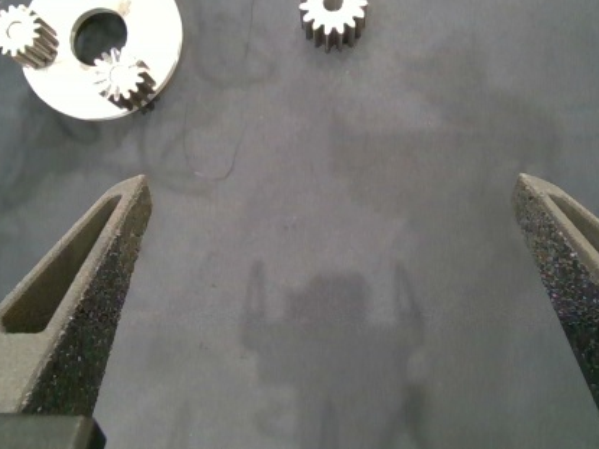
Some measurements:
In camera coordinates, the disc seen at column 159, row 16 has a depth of 0.371 m.
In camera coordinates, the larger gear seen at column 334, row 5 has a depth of 0.352 m.
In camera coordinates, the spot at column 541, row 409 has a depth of 0.339 m.
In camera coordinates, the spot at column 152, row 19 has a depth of 0.371 m.
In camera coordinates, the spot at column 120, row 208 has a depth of 0.106 m.
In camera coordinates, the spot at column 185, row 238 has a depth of 0.365 m.
